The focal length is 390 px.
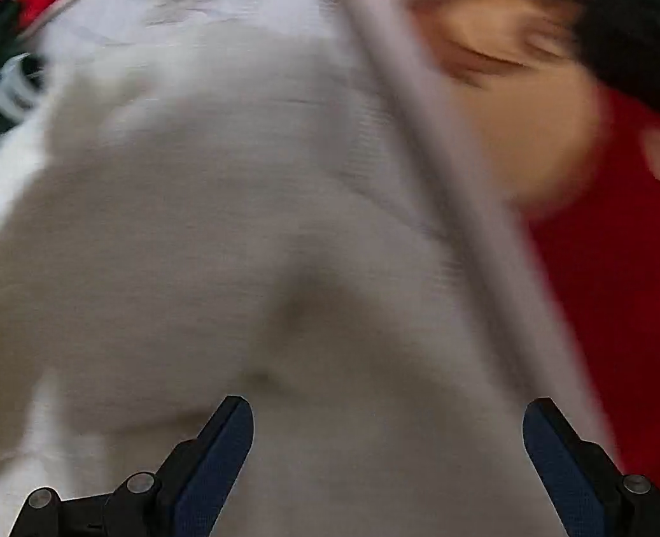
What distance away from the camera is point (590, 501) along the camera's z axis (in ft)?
0.179

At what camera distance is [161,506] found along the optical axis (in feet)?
0.203

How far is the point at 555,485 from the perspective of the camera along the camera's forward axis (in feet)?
0.229

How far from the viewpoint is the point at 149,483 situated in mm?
67

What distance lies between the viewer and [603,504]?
50 millimetres

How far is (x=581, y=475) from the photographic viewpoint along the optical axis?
60 mm
